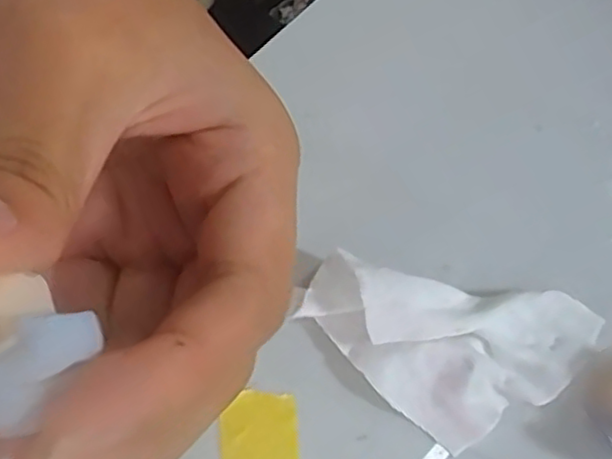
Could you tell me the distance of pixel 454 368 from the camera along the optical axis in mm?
164

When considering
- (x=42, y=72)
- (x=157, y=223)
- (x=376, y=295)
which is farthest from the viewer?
(x=376, y=295)

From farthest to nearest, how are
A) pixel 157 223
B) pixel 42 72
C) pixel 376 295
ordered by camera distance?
pixel 376 295
pixel 157 223
pixel 42 72

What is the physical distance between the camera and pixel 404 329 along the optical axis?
6.36 inches

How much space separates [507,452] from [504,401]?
0.014 m

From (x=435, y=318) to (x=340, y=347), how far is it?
26 mm

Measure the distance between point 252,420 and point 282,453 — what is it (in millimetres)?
11

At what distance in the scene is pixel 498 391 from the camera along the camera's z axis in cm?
16.7

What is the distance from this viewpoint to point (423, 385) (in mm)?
167

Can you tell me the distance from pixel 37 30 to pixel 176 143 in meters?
0.032

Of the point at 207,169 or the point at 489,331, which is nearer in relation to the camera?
the point at 207,169

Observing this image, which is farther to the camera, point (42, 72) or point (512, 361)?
point (512, 361)

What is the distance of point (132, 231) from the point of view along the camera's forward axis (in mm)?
140

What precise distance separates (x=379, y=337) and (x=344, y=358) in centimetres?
1.3

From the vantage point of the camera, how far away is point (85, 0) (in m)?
0.118

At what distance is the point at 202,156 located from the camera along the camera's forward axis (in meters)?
0.126

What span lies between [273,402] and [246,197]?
7.0 cm

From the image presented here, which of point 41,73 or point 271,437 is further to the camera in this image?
point 271,437

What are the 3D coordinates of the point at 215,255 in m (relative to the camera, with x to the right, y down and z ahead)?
(-0.016, 0.005, 0.116)

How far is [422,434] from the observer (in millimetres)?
168

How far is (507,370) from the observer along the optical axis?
16.6cm

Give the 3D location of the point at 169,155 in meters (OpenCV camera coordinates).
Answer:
(-0.027, -0.015, 0.133)

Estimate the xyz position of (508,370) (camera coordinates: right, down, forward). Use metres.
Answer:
(0.051, 0.035, 0.166)
